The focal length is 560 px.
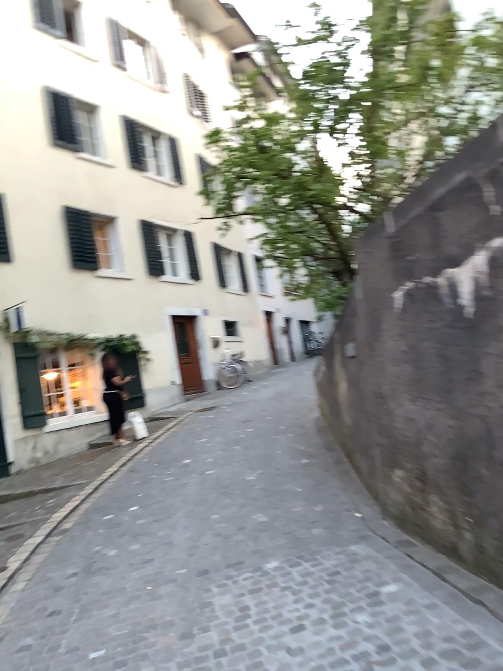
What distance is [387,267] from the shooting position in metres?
3.94

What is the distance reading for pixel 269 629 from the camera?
2895mm

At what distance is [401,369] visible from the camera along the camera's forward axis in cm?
382

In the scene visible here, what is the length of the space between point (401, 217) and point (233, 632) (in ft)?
8.91

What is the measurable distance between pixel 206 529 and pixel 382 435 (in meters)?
1.73

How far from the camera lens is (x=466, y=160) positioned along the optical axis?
9.63ft

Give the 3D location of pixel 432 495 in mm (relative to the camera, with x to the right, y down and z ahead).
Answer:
(1114, 1023, 3416)

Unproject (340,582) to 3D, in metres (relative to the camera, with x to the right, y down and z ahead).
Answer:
(0.53, 1.49, 3.28)

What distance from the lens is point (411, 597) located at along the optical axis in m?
2.93

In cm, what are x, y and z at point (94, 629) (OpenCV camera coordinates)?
(-92, 177, 328)

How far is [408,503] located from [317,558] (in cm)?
71

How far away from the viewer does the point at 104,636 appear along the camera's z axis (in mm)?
3152

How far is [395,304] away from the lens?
387 centimetres

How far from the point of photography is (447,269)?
315 cm

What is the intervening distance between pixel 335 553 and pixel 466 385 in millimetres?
1506

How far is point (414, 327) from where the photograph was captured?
3598 mm
